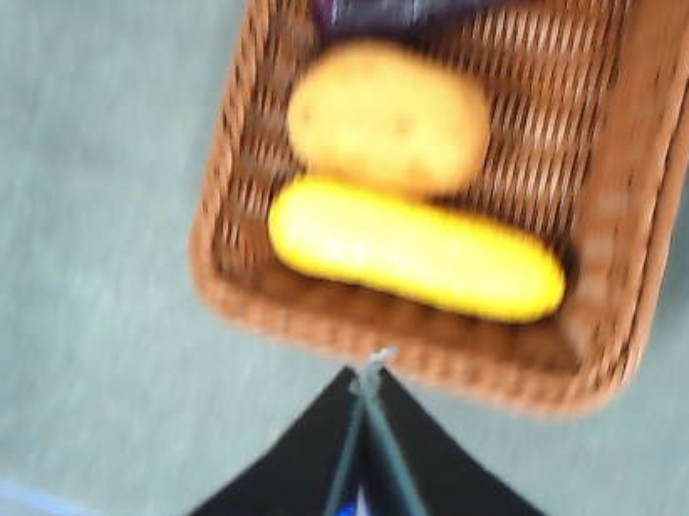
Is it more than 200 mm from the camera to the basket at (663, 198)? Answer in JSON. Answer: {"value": true}
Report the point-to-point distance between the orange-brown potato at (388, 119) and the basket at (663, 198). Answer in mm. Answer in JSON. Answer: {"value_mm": 112}
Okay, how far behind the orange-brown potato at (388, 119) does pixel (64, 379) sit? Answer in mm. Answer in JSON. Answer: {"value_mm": 116}
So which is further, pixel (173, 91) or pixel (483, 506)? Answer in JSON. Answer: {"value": "pixel (173, 91)"}
